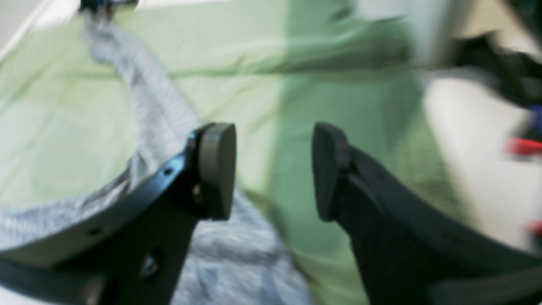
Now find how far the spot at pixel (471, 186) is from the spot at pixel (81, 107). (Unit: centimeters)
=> The distance is about 50.9 cm.
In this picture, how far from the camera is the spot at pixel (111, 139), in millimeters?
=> I'd estimate 312 mm.
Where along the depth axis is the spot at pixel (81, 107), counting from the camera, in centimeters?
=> That's 35.8 cm.
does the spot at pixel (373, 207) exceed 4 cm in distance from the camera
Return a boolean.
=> True
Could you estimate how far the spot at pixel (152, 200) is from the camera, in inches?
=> Roughly 2.6 in from the viewpoint.
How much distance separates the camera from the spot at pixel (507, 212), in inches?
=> About 7.6 in from the camera.
